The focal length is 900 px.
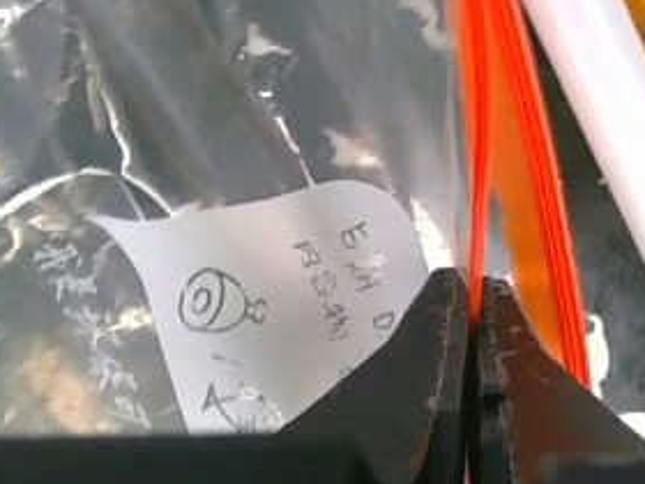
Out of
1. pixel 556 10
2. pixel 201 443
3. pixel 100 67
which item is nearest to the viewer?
pixel 201 443

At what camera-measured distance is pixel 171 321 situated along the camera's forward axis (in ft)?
0.764

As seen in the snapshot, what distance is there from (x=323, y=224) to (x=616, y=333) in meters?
0.085

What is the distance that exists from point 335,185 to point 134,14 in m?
0.063

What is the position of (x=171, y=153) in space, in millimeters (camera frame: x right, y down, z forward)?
(-36, -22, 227)

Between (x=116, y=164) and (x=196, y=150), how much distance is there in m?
0.019

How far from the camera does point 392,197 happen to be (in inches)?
9.08

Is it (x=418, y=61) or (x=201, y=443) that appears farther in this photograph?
(x=418, y=61)

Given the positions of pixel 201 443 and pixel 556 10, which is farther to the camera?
pixel 556 10

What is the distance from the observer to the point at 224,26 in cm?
22.2

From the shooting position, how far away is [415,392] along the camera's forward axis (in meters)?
0.094

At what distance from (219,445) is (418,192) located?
0.198m

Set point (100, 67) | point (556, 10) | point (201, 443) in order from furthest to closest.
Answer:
point (100, 67)
point (556, 10)
point (201, 443)

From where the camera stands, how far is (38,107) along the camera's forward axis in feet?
0.734

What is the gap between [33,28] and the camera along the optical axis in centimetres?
22.1

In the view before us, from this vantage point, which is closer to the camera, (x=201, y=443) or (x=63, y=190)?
(x=201, y=443)

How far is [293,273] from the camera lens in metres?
0.232

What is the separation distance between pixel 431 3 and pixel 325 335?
3.49 inches

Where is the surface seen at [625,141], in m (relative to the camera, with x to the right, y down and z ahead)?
(0.044, -0.014, 0.125)

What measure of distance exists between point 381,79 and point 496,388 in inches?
5.61

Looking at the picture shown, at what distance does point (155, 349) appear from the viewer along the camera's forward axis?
9.21 inches

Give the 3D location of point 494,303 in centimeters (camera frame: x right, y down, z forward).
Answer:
(2.5, 0.9, 12.7)

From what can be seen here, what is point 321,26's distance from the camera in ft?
0.733
